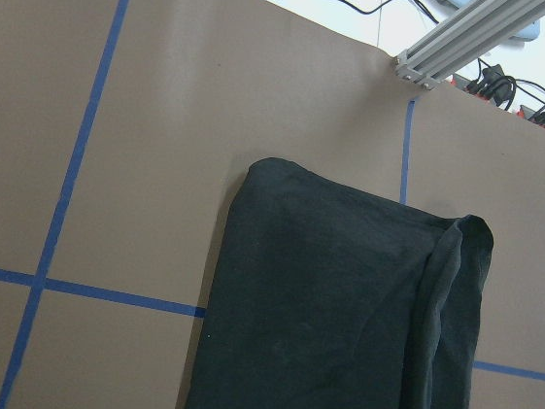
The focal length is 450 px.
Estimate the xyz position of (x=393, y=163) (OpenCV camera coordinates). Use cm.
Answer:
(16.3, -5.5, 61.6)

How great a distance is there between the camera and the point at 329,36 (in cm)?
62.0

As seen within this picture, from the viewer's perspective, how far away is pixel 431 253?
22.80 inches

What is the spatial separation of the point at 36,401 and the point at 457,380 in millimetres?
469

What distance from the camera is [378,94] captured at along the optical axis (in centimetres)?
63.2

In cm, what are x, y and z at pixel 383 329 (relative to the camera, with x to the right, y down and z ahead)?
(13.0, 14.8, 53.1)

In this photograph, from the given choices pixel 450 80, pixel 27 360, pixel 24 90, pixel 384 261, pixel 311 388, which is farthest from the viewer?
pixel 450 80

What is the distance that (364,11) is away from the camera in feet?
2.676

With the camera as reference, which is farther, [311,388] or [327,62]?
[327,62]

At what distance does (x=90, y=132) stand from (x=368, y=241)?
13.29 inches

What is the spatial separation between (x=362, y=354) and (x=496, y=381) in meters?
0.226

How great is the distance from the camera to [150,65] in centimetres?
49.9

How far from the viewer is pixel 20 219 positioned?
0.408m

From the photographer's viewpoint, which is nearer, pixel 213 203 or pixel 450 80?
pixel 213 203

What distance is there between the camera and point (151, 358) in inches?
16.82

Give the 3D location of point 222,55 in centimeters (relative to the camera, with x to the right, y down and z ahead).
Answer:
(-5.9, -17.7, 54.1)

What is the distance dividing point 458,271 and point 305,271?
20.7 centimetres

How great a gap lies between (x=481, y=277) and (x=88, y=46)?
55.2 centimetres

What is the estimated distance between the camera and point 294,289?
49.8 centimetres

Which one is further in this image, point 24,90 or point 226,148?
point 226,148

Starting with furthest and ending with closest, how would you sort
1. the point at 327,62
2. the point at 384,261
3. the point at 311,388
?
the point at 327,62
the point at 384,261
the point at 311,388

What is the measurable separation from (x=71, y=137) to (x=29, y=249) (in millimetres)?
116

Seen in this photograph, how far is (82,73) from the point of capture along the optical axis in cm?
46.5
